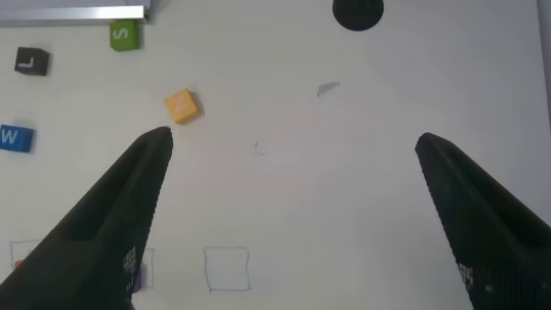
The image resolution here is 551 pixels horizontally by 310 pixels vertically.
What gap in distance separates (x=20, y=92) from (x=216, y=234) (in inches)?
11.78

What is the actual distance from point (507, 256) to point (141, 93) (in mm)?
391

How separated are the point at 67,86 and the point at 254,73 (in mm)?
230

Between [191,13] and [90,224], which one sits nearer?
[90,224]

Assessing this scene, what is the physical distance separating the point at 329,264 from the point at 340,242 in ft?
0.087

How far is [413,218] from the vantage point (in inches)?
14.44

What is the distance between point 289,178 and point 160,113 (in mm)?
170

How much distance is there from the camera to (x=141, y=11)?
0.384 m

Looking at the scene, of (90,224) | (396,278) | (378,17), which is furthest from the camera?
(378,17)

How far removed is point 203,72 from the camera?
39.0 centimetres

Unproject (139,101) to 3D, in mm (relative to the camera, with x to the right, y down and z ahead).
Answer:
(-161, -63, 391)

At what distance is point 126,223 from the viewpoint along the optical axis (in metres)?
0.088

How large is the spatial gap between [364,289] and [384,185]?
4.52 inches

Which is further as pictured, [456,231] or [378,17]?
[378,17]

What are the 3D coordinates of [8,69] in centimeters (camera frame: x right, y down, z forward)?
(-33.2, -10.7, 40.2)

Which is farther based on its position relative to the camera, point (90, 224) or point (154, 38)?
point (154, 38)

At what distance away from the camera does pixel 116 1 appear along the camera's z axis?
0.381 m

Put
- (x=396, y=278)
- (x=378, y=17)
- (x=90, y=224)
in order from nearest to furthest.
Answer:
(x=90, y=224), (x=396, y=278), (x=378, y=17)

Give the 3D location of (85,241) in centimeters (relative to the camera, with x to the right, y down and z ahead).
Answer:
(-4.5, 2.1, 7.8)

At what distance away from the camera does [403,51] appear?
0.383 metres

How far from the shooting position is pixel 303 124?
14.98 inches

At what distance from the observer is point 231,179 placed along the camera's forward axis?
0.379m

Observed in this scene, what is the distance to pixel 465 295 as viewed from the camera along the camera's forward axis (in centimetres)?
35.8
